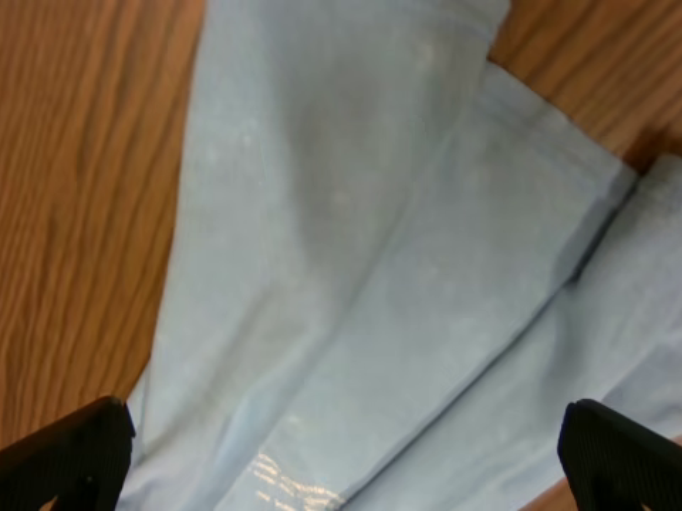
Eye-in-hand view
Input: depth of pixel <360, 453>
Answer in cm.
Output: Approx. 26.0 centimeters.
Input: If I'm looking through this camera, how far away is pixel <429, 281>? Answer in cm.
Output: Approx. 20.4 centimeters.
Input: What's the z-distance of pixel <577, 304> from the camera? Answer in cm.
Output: Approx. 18.4 centimeters.
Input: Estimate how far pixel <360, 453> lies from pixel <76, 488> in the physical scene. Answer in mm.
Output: Approx. 202 millimeters.
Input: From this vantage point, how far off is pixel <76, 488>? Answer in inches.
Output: Approx. 3.1 inches.
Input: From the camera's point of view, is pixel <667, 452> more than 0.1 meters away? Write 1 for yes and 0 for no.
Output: 0
